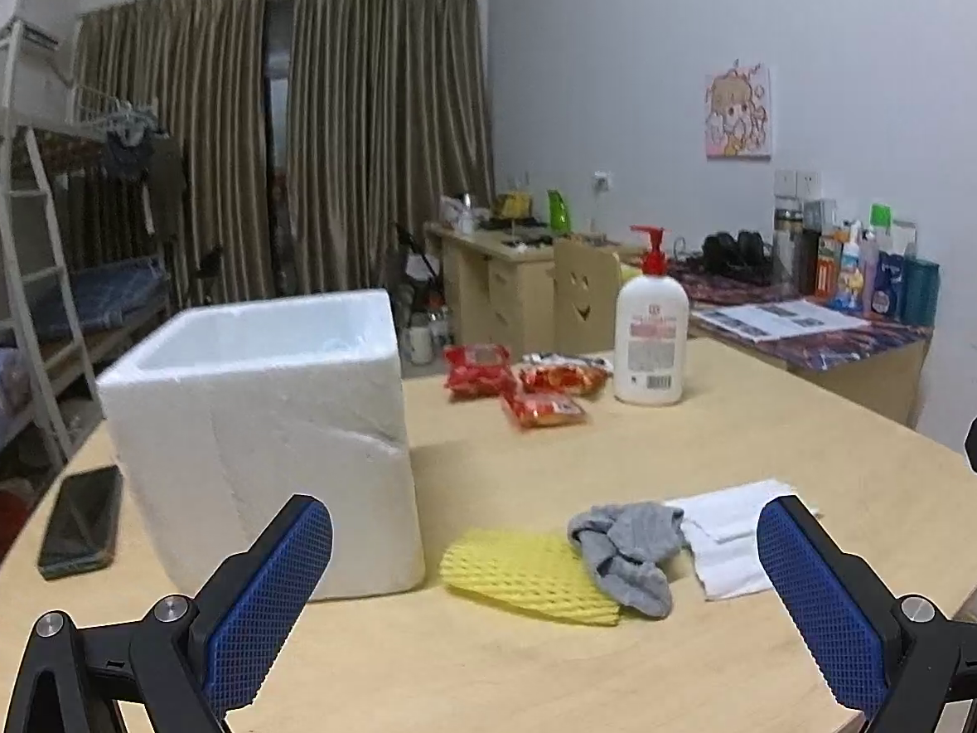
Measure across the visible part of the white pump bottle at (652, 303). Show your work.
Real size ≈ 19.7 cm
Edges: (647, 406), (657, 227)
Size in the image = √((657 - 647)² + (406 - 227)²) = 179 px
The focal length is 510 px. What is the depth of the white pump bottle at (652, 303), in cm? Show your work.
Depth = focal length × real size / size in the image = 510 × 19.7 / 179 = 56.1 cm
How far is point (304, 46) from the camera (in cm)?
286.1
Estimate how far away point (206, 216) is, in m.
2.934
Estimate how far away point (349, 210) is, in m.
3.319
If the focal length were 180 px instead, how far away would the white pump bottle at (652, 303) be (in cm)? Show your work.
Depth = focal length × real size / size in the image = 180 × 19.7 / 179 = 19.8 cm
